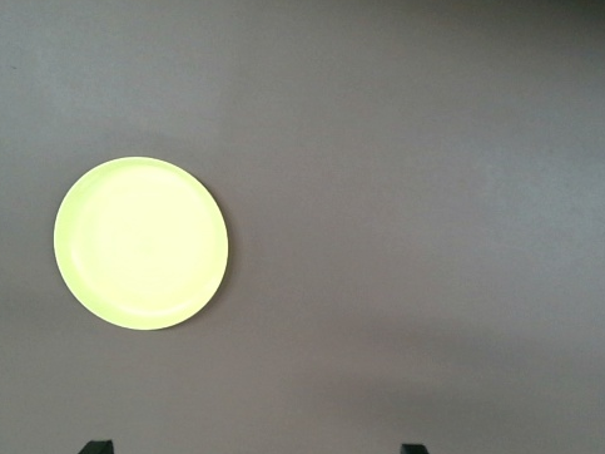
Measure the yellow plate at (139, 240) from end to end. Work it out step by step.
True size ≈ 18.4 cm
Edges: (54, 243), (227, 243)
Size in the image = 227 - 54 = 173 px
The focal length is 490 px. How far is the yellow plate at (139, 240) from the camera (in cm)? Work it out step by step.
Depth = focal length × true size / size in the image = 490 × 18.4 / 173 = 52.1 cm
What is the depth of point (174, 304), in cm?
53.1
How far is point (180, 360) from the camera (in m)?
0.546
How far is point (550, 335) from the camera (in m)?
0.547
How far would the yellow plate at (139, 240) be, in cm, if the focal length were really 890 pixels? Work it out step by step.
Depth = focal length × true size / size in the image = 890 × 18.4 / 173 = 94.7 cm
